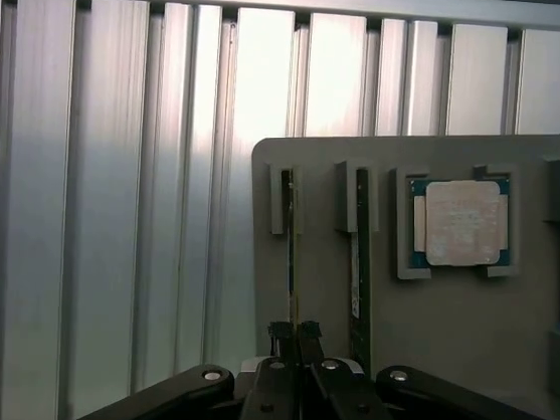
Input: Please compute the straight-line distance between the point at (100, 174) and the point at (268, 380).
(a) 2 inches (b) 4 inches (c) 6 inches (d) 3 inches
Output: c
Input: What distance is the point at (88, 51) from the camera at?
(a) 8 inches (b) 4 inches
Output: a
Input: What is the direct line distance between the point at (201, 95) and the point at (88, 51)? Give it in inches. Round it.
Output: 3 inches.
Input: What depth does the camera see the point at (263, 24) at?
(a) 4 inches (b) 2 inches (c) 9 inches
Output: c
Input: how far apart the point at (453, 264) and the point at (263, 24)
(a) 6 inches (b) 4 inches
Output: a
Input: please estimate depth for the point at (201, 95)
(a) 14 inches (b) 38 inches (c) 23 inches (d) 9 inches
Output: d
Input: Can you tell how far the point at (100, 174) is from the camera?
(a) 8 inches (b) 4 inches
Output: a
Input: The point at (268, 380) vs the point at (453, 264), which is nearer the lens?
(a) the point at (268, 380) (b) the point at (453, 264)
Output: a
